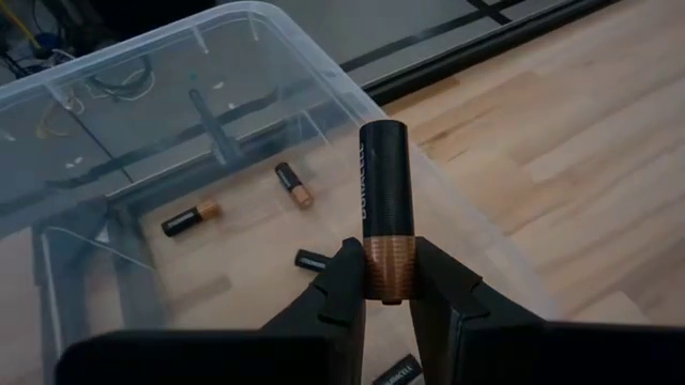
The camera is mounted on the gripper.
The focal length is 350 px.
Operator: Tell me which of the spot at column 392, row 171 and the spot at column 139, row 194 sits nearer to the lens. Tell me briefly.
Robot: The spot at column 392, row 171 is the nearer one.
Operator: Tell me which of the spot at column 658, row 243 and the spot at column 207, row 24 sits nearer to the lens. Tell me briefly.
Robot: The spot at column 207, row 24 is the nearer one.
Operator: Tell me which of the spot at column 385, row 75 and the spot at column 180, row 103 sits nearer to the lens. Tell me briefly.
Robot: The spot at column 180, row 103 is the nearer one.
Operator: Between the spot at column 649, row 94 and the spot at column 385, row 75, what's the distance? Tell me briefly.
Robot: I'd say 27.0 centimeters.
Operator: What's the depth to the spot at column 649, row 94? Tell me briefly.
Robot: About 35.1 centimeters from the camera.
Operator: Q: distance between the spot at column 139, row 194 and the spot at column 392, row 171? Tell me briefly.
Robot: It comes to 28.7 centimeters.
